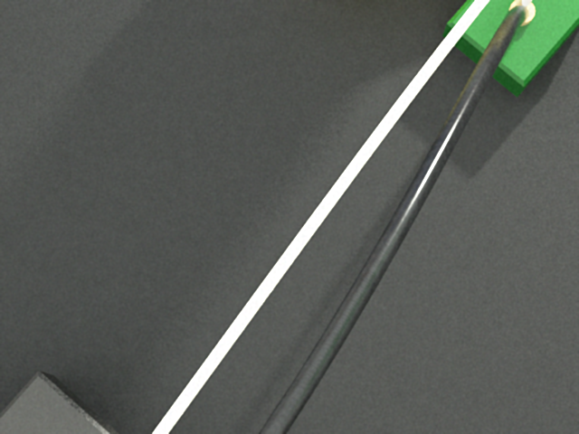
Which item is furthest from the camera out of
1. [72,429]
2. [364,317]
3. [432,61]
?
[364,317]

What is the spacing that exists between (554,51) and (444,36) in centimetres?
5.9

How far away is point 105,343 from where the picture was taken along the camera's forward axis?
73.2 cm

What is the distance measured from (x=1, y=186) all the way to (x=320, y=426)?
0.21 meters

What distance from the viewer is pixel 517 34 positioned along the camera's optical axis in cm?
73.2

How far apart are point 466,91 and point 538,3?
0.13 meters

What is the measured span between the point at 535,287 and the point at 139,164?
0.706 feet

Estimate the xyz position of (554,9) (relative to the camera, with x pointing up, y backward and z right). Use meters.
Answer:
(0.107, -0.734, 0.136)

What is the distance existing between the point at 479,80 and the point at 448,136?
0.04m

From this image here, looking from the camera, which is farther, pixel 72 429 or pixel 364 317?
pixel 364 317

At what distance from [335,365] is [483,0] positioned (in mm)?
208

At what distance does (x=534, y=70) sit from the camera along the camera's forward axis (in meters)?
0.73

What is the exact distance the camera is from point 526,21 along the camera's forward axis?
728mm

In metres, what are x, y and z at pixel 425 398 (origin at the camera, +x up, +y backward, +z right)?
(-0.092, -0.727, 0.069)

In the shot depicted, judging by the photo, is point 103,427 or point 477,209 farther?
point 477,209

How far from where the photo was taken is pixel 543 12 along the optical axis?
734mm

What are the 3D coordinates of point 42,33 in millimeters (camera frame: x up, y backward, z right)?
(98, -760, -132)

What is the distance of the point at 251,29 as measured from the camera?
2.492 ft

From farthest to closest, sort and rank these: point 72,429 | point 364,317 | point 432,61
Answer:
point 364,317
point 72,429
point 432,61

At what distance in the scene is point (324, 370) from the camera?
0.55 metres

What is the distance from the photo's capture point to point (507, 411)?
72.6 centimetres

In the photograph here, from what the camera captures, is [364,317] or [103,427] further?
[364,317]

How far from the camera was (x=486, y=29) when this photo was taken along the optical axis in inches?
28.85
